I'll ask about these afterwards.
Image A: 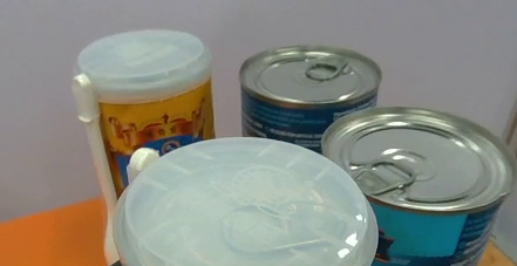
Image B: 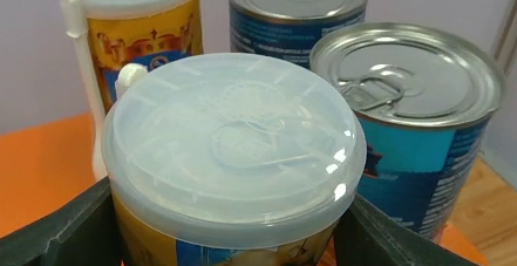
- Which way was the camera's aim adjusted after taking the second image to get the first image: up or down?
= up
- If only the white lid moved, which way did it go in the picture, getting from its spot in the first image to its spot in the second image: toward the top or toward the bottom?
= toward the top
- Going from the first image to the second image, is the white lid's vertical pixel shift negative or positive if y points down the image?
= negative
